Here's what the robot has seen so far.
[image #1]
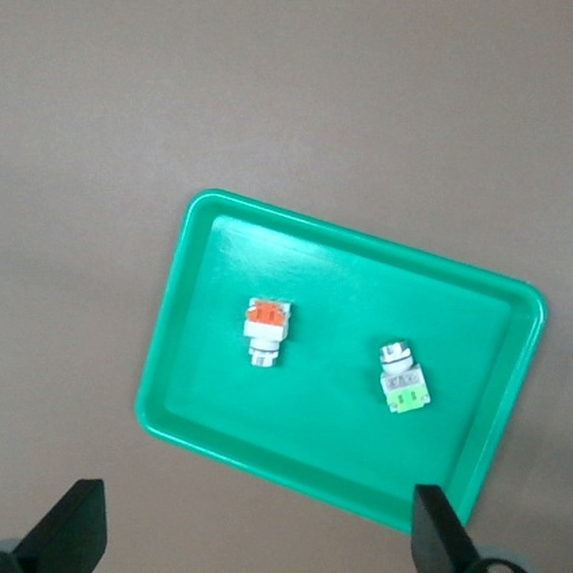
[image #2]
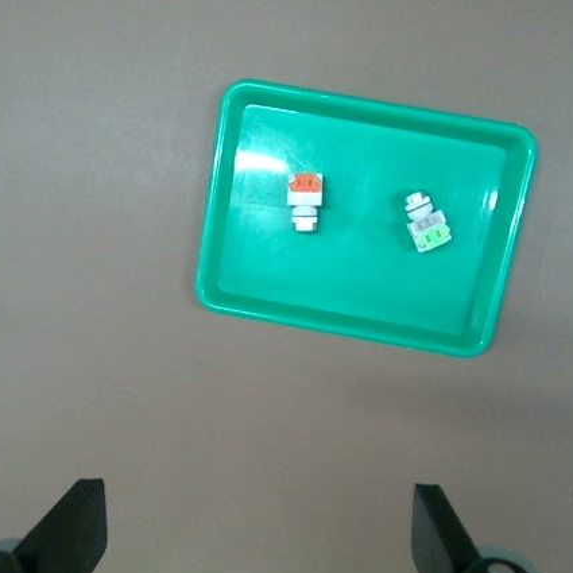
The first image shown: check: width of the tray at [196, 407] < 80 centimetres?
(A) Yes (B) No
A
